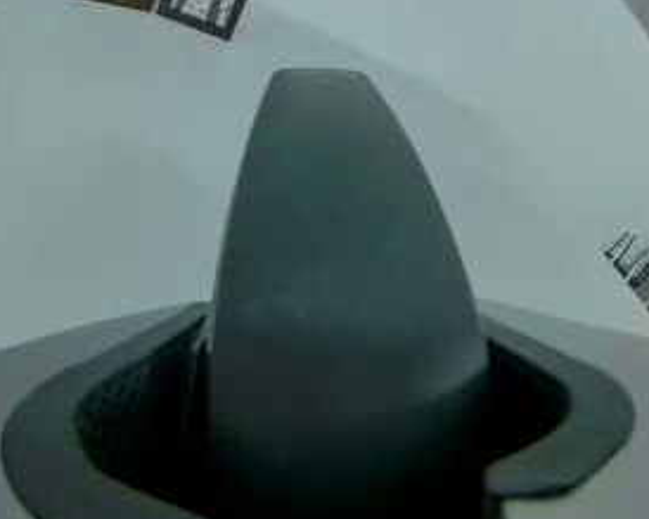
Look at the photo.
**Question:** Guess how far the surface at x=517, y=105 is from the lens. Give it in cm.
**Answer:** 89.7 cm

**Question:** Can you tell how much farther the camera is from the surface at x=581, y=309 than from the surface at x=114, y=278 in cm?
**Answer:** 23.0 cm

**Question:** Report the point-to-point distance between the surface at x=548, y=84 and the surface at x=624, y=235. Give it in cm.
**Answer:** 136.9 cm

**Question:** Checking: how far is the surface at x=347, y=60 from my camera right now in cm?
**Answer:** 61.1 cm

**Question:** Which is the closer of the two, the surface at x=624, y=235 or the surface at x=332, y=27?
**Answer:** The surface at x=332, y=27

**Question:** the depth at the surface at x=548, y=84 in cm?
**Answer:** 85.7 cm

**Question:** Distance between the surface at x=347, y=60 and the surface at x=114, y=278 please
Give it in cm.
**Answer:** 60.8 cm

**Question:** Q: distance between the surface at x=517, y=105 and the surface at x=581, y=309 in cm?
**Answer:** 75.1 cm

